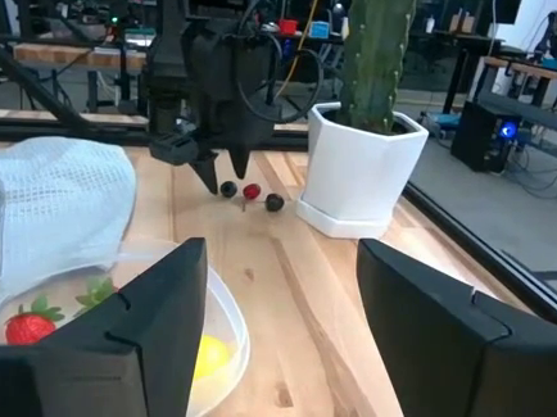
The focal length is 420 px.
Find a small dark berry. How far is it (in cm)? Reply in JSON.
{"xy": [227, 186], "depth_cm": 55.5}
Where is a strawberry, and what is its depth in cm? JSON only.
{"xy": [31, 325], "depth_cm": 28.6}
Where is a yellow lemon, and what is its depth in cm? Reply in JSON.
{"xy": [213, 354], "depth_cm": 25.1}
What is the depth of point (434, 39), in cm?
401.8
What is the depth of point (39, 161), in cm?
54.5
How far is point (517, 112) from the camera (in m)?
3.067
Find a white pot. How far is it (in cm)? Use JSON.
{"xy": [362, 161], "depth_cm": 44.5}
